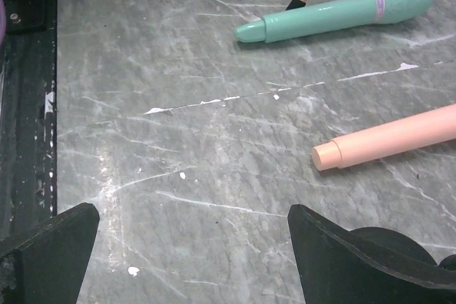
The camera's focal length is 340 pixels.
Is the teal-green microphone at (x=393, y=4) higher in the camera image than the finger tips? Yes
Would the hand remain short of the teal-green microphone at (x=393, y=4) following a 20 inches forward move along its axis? No
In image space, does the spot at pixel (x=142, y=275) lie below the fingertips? Yes
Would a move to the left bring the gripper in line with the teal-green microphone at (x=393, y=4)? No
